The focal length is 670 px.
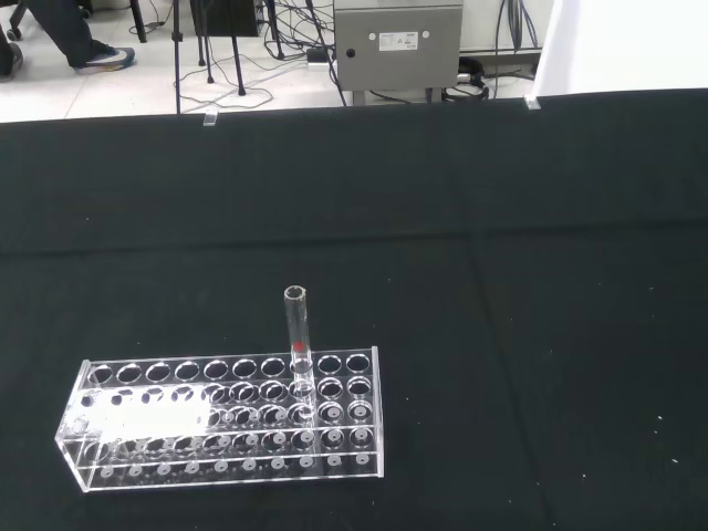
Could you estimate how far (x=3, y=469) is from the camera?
57.8 centimetres

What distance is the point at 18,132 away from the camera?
3.340 ft

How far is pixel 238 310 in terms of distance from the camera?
71.9cm

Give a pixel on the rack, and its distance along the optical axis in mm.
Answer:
[221, 418], 549 mm

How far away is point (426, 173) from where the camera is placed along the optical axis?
3.003 feet

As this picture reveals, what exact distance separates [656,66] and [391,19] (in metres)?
0.794

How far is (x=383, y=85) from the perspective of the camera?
7.054 feet

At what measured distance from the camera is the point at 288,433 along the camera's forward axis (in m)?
0.574

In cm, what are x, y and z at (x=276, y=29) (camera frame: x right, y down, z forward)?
(-33.0, -96.8, 276.3)

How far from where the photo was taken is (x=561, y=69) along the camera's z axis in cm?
182.4

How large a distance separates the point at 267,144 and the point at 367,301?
0.364 metres

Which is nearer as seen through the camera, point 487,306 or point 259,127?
point 487,306

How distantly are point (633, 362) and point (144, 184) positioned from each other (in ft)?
2.093

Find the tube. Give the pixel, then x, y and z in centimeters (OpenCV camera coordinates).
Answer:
[295,337], at (-4.9, 5.7, 53.9)

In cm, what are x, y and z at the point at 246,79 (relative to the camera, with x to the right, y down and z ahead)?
(-44.4, -75.2, 271.1)

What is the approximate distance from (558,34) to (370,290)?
1337mm

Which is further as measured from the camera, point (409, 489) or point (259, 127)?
point (259, 127)

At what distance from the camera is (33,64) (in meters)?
2.909

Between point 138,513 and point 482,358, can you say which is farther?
point 482,358
